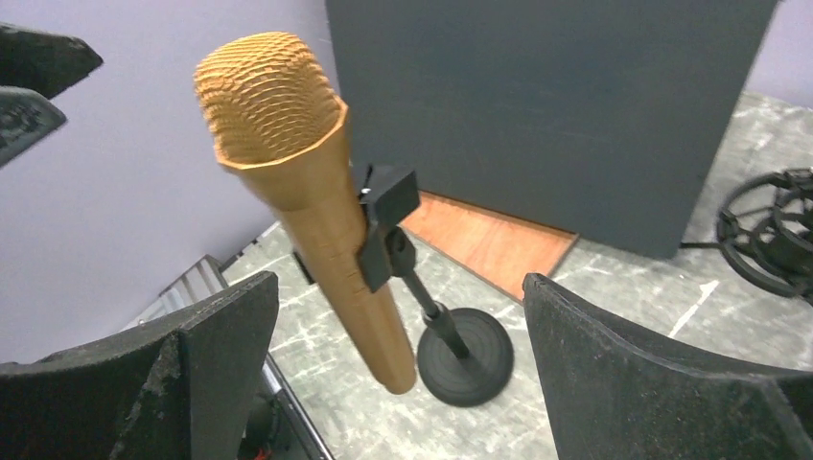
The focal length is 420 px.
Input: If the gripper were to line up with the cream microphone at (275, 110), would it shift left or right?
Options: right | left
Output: left
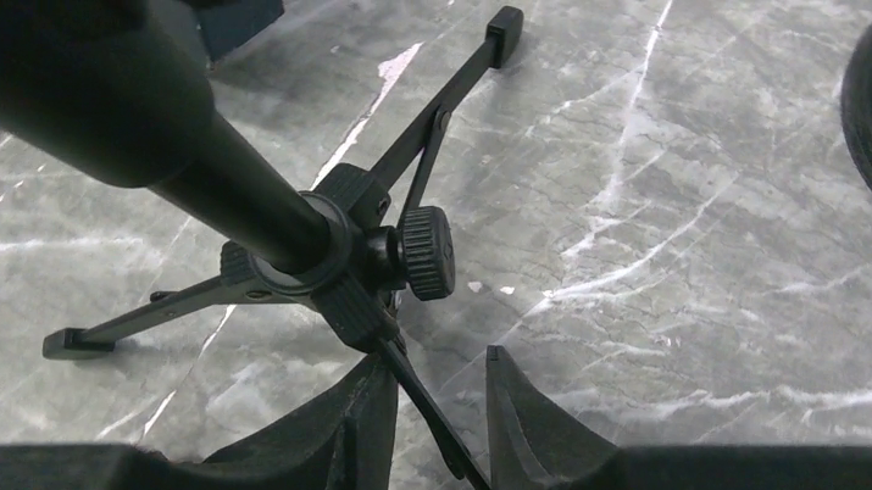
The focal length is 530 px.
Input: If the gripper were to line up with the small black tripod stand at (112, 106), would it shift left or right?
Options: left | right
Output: left
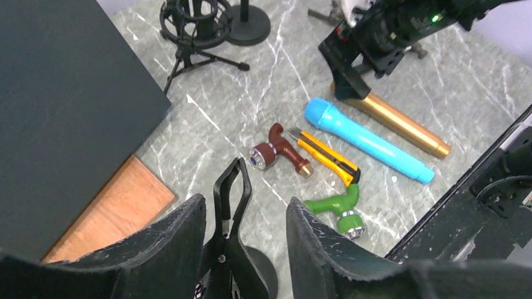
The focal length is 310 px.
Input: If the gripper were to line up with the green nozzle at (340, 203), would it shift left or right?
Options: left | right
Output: right
